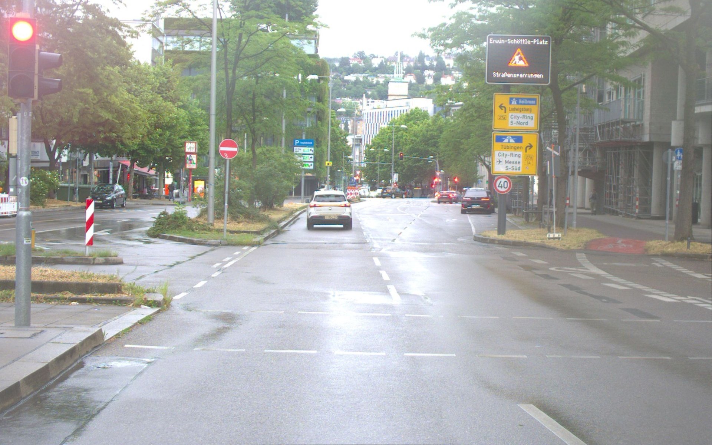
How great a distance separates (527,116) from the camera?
41.7 m

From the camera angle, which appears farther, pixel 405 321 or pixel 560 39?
pixel 560 39

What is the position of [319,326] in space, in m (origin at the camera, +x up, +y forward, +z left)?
(-1.28, 15.15, 0.40)

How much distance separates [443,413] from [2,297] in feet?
30.0

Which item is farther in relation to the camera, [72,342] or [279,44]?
[279,44]

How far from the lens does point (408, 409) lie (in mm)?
9374

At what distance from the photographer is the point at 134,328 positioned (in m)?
14.0

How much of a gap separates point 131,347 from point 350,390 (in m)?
3.11

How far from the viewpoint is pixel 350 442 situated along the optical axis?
8044mm

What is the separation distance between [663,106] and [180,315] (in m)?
53.4

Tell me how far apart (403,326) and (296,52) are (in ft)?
113

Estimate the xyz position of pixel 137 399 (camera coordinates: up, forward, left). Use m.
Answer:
(-1.39, 9.78, 1.67)

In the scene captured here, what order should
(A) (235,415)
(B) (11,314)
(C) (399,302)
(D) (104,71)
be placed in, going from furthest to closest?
(D) (104,71), (C) (399,302), (B) (11,314), (A) (235,415)

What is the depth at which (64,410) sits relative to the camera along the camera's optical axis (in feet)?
29.9

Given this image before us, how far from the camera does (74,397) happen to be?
990cm

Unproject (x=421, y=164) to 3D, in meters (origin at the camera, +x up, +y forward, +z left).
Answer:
(1.75, 42.00, -2.25)

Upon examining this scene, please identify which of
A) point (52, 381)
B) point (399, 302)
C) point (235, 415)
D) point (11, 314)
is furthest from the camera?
point (399, 302)

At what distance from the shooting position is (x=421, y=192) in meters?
42.2

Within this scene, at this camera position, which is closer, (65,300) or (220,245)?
(65,300)

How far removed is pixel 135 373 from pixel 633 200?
65.7 metres

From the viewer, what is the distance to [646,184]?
235 ft

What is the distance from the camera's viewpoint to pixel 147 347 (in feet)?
40.8

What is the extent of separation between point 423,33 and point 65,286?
104 feet
